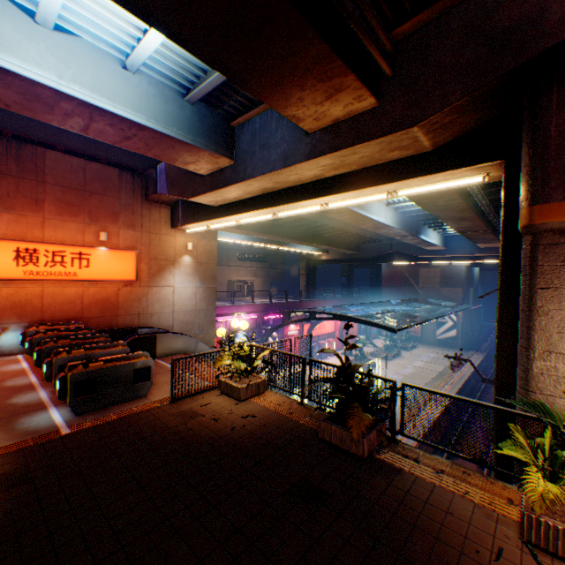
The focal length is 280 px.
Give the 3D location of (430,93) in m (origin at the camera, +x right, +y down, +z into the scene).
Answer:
(3.10, -3.97, 5.92)

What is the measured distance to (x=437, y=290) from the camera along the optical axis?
144ft

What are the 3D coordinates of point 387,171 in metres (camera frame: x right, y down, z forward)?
(2.96, -3.13, 7.99)

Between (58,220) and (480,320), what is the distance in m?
85.5

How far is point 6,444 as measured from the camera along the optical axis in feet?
18.4

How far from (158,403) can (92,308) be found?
878 centimetres

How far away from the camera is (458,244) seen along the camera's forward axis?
33156 mm

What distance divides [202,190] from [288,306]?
2083 cm

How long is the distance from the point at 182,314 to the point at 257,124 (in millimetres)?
11856

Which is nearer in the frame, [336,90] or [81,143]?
[336,90]

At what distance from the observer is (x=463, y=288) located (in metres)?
42.5

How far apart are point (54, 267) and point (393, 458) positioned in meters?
14.6

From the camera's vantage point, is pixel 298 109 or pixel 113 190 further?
pixel 113 190

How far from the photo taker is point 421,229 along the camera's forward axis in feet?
88.2

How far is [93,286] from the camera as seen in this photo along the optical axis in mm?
13719

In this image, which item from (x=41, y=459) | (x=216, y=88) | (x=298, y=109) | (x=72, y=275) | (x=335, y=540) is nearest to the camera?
(x=335, y=540)

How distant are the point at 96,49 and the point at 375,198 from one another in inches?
332

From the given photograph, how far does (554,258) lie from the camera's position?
5121mm

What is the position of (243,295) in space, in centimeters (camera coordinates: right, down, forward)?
(-777, 253, 5584)

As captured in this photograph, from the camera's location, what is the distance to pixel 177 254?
1689 cm

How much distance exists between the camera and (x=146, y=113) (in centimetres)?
800

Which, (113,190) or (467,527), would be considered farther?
(113,190)

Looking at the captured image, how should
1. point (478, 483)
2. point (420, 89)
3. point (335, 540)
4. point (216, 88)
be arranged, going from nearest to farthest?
1. point (335, 540)
2. point (478, 483)
3. point (420, 89)
4. point (216, 88)
